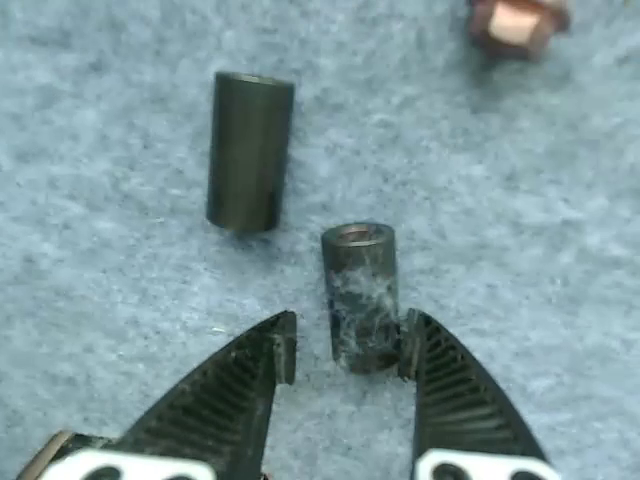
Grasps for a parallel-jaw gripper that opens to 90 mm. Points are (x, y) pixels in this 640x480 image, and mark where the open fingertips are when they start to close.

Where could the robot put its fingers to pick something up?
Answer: [[174, 137], [338, 165]]

